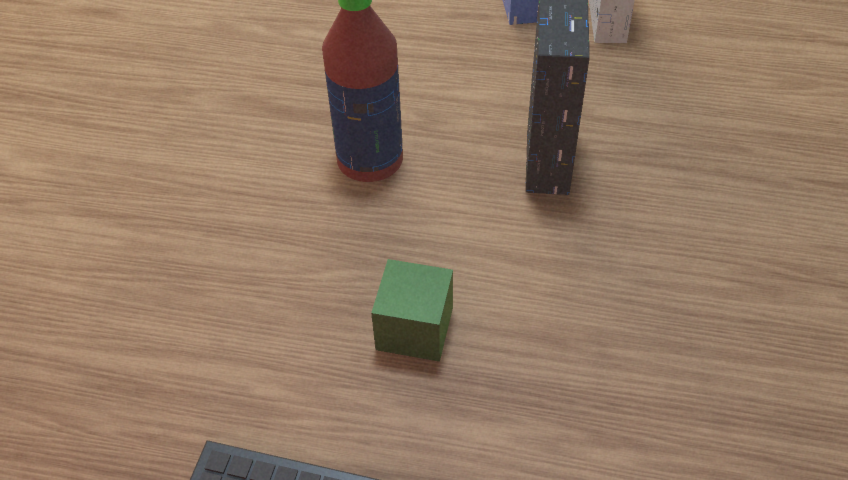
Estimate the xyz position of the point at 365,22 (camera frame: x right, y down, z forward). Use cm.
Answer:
(-5.1, -19.1, 83.8)

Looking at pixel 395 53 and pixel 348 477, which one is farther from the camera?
pixel 395 53

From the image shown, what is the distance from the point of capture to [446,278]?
0.817m

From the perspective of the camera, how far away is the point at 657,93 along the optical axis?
104.2 cm

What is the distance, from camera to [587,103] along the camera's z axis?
1.034 meters

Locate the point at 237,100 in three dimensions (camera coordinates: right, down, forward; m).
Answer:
(-0.205, -0.154, 1.049)

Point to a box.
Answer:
(556, 94)

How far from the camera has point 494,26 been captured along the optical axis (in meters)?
1.119

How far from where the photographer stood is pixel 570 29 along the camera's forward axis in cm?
83.6

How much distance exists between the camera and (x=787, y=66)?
1.065m

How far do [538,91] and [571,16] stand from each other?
0.239 ft

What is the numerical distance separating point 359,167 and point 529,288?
0.213m

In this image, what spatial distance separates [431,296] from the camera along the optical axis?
0.806 metres

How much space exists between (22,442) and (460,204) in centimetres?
45.0

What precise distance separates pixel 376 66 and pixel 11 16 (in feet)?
1.820

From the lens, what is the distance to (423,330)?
2.625ft

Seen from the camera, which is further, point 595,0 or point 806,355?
point 595,0

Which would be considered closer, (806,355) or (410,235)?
(806,355)
